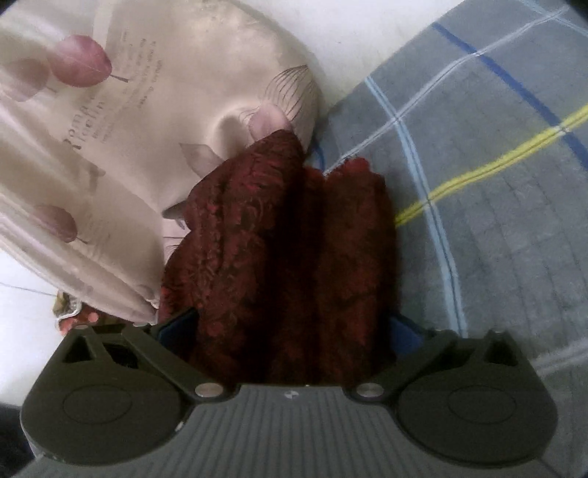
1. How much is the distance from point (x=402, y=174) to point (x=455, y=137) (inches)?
roughly 2.0 in
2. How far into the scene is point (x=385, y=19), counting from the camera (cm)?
About 21.0 cm.
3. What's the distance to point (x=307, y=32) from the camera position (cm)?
Point (x=307, y=32) sits about 24.2 cm away.
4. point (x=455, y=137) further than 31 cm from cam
no
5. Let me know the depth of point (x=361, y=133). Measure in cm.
Approximately 24.4 cm.
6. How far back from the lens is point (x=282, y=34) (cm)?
Approximately 24.1 cm.
